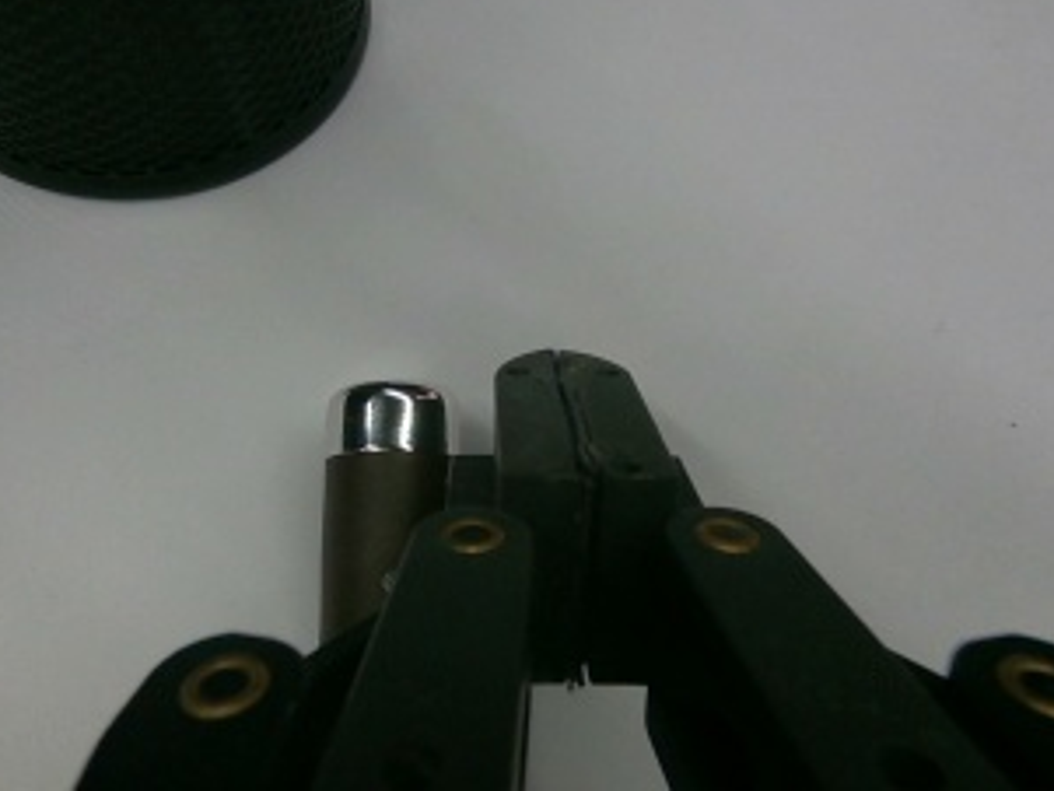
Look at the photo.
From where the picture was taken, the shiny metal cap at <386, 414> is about 10 cm away.
